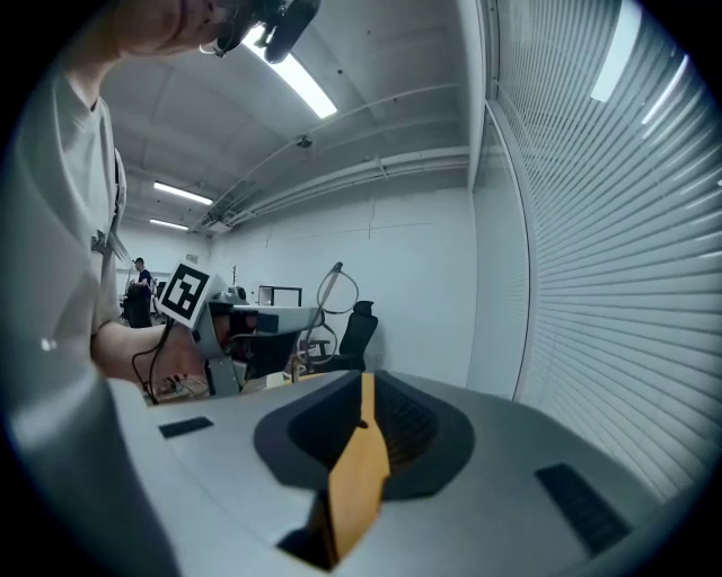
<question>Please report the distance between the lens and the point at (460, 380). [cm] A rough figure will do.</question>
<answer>~170 cm</answer>
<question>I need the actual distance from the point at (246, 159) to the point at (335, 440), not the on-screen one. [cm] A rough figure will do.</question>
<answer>~428 cm</answer>
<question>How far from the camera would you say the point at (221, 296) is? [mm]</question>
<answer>~155 mm</answer>
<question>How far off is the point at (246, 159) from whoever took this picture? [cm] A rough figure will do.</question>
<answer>~249 cm</answer>
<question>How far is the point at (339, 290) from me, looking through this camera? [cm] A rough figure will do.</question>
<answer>~258 cm</answer>
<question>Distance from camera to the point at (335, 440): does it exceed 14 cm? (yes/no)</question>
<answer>no</answer>
